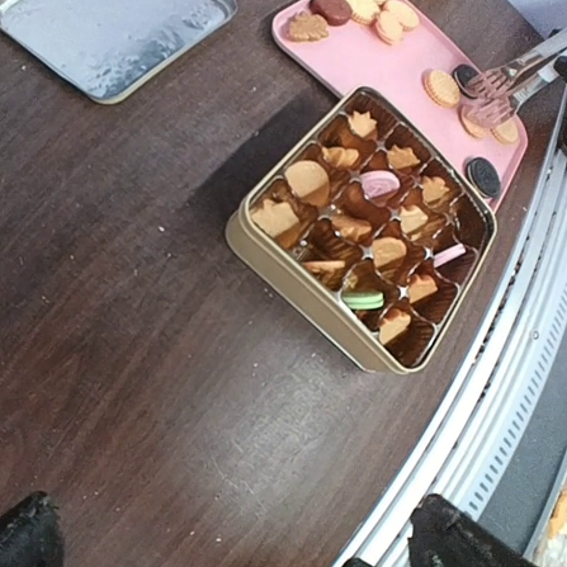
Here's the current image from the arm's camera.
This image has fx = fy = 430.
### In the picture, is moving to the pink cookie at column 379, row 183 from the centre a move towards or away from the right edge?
Towards

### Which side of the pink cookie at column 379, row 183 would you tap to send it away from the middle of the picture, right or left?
Left

